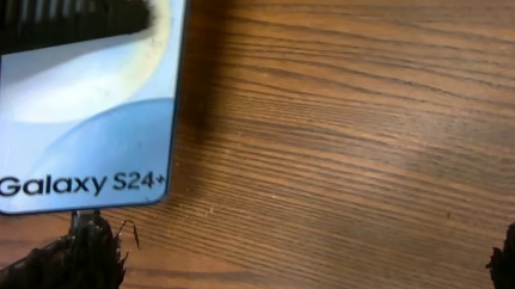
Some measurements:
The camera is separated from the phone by 178 millimeters.
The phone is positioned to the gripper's left.
